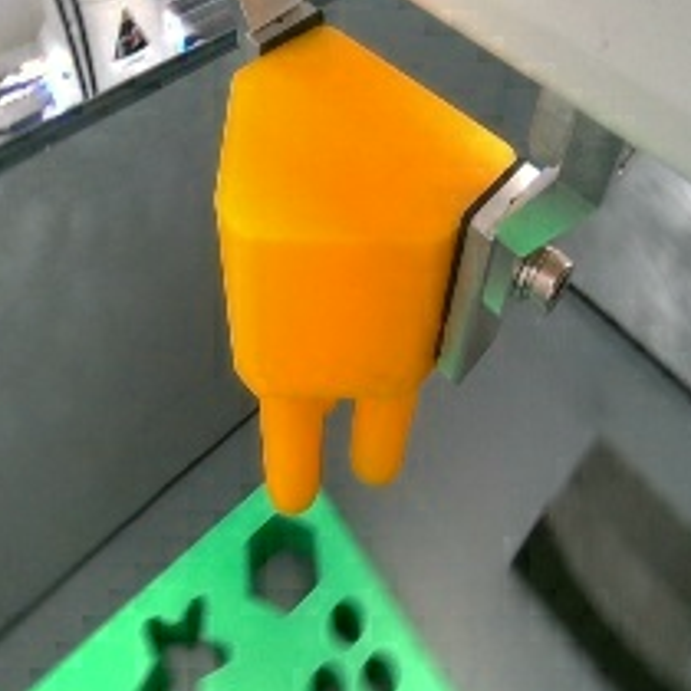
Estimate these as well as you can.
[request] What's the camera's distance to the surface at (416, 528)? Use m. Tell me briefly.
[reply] The range from the camera to the surface at (416, 528) is 0.409 meters.
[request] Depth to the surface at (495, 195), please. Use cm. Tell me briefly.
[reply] Along the camera's viewing axis, the surface at (495, 195) is 11.6 centimeters out.
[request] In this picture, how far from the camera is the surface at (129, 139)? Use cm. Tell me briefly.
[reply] The estimated depth of the surface at (129, 139) from the camera is 37.8 centimeters.
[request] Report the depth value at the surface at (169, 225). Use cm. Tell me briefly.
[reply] The estimated depth of the surface at (169, 225) from the camera is 39.7 centimeters.
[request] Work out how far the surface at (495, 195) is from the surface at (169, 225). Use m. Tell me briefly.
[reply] Measured point to point, the surface at (495, 195) and the surface at (169, 225) are 0.331 meters apart.
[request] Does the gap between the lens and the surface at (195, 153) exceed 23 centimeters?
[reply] Yep.
